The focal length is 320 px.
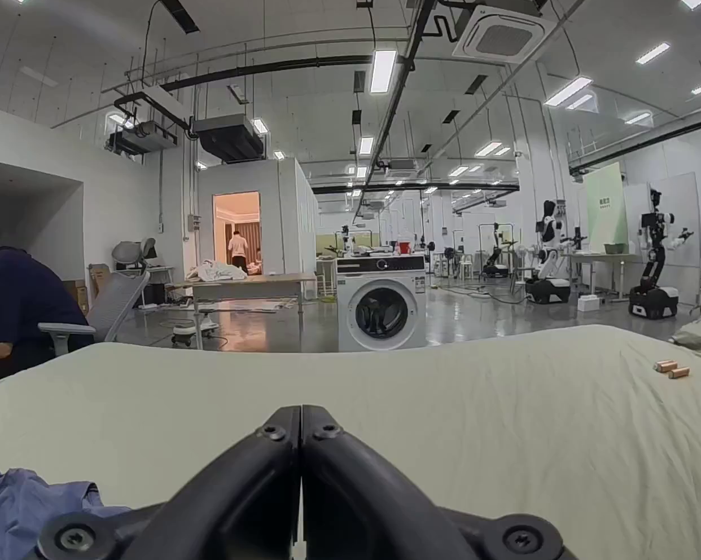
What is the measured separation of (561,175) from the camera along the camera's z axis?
19.984 ft

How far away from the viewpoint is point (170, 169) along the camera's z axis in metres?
5.915

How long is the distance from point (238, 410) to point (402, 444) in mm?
331

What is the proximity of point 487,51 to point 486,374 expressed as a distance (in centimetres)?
407.1

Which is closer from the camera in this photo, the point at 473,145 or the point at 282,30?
the point at 282,30

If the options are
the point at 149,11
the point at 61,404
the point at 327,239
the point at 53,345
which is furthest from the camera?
the point at 327,239

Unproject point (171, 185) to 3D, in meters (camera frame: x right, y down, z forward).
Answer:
(-3.816, -2.051, 5.948)

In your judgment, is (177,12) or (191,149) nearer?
(177,12)

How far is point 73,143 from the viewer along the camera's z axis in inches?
142.70

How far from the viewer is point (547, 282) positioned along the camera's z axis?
4303mm

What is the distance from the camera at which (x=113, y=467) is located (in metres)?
0.337

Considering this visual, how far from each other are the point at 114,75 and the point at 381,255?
7.358 metres

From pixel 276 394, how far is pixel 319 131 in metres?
9.188

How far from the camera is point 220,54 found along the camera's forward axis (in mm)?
5088

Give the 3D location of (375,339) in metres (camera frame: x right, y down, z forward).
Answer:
(0.170, 0.400, 2.128)

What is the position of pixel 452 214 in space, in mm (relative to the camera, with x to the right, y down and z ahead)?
(2694, -1664, 8011)

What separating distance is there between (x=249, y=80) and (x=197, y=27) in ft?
7.430

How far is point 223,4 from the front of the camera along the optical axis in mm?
3799

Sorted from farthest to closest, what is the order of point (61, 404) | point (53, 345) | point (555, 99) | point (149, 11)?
point (555, 99), point (149, 11), point (53, 345), point (61, 404)

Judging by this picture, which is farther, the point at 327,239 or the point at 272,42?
the point at 327,239

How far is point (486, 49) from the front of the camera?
10.022 feet

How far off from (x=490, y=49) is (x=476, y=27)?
20.51 inches

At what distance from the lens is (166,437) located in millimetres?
455
